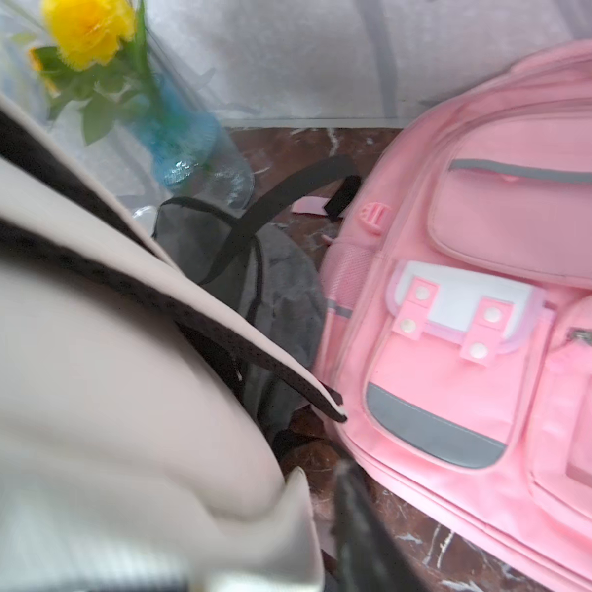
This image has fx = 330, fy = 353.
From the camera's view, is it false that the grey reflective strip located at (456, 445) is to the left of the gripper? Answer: yes
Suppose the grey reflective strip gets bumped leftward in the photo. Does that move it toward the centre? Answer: yes
